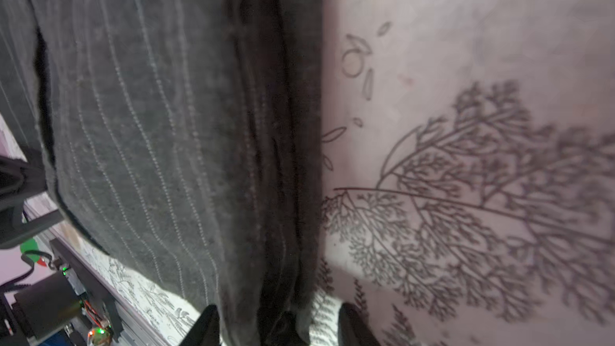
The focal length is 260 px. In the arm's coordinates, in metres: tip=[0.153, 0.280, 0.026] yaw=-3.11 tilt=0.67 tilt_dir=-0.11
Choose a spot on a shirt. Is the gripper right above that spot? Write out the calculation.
Shirt: at (151, 124)
Going straight down, the gripper lands at: (276, 322)
Offset right in the image ≈ -0.027 m
Offset up in the image ≈ 0.067 m
Image right, in the arm's axes = (cos(yaw), sin(yaw)) = (cos(-3.11), sin(-3.11)) = (-1.000, -0.032)
Image up, in the arm's axes = (-sin(yaw), cos(yaw)) = (0.032, -1.000)
Move = offset right × image right + offset up × image up = -0.027 × (-1.000, -0.032) + 0.067 × (0.032, -1.000) = (0.029, -0.066) m
New position = tip + move = (0.153, 0.280) + (0.029, -0.066) = (0.182, 0.214) m
Distance to move = √(0.029² + (-0.066)²) = 0.072 m
Lined up (within 0.02 m)? 0.072 ≥ 0.02, so no
